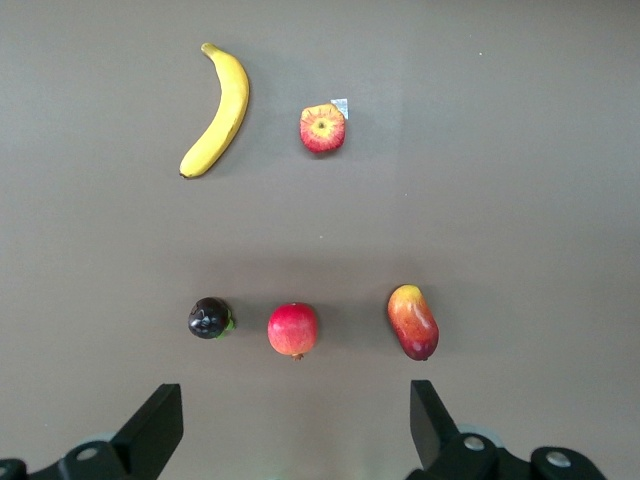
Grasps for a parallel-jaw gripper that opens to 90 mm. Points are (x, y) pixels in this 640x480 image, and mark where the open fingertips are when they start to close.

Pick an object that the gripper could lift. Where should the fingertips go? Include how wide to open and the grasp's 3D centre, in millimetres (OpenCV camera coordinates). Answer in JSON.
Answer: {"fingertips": [[264, 322], [322, 335]], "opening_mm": 90, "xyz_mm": [-46, 130, 595]}

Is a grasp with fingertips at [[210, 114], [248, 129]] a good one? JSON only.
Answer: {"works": true}

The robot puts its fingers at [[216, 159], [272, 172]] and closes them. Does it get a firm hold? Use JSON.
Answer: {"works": false, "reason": "finger_hits_object"}

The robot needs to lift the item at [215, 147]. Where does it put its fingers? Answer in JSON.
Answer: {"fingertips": [[212, 115], [250, 122]]}

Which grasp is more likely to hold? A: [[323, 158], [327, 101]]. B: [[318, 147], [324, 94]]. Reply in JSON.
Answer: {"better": "A", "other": "finger_hits_object"}

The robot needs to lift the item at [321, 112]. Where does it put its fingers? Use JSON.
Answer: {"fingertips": [[294, 135], [352, 124]]}

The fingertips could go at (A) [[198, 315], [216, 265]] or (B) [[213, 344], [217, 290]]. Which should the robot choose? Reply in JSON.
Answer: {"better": "B", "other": "finger_hits_object"}

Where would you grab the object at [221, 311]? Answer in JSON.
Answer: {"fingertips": [[190, 300], [232, 331]]}

